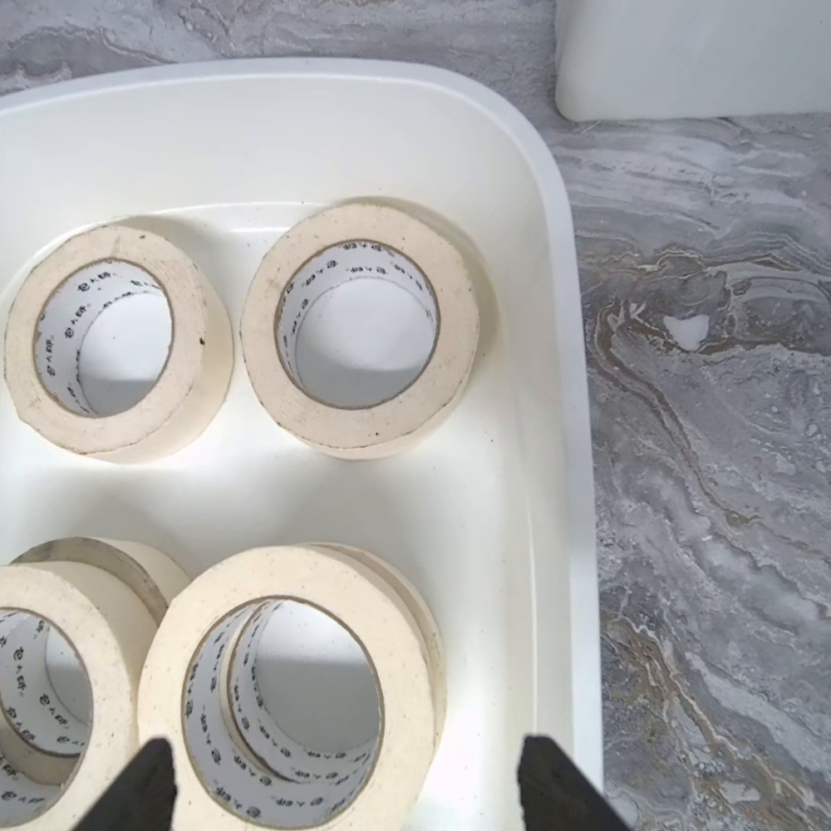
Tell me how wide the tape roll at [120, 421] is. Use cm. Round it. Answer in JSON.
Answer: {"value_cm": 13}
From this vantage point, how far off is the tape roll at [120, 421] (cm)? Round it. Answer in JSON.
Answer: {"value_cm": 29}
